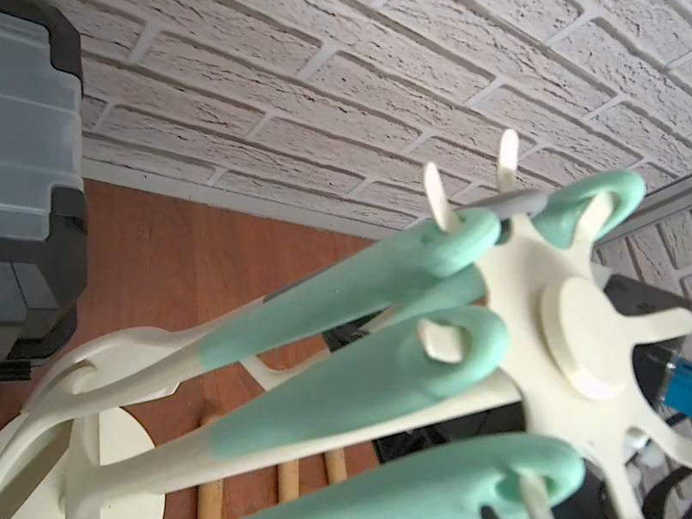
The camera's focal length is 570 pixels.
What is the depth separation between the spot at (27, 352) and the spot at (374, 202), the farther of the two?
39.8 cm
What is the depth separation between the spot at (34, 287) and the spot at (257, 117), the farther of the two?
24.3 cm
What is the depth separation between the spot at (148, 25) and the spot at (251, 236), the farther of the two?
19.4 cm
